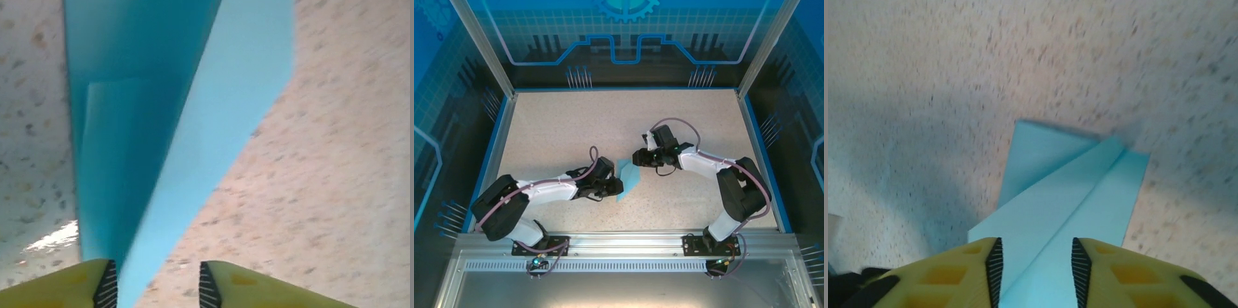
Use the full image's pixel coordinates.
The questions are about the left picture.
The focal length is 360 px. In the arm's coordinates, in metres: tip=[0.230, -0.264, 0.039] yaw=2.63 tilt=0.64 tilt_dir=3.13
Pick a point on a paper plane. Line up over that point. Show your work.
Paper plane: pixel (163, 88)
Going straight down, the gripper lands at: (105, 232)
Error right in the image: about 0.022 m
Error up in the image: about 0.047 m
Image right, in the arm's axes = (cos(yaw), sin(yaw)) = (cos(2.63), sin(2.63)) = (-0.872, 0.490)
Image up, in the arm's axes = (-sin(yaw), cos(yaw)) = (-0.490, -0.872)
Move = error right * image right + error up * image up = 0.022 * (-0.872, 0.490) + 0.047 * (-0.490, -0.872) = (-0.042, -0.030) m
Goal = tip + move = (0.230, -0.264) + (-0.042, -0.030) = (0.188, -0.294) m
Distance to move = sqrt((-0.042)^2 + (-0.030)^2) = 0.052 m
Lined up already (within 0.02 m)? 0.052 >= 0.02, so no
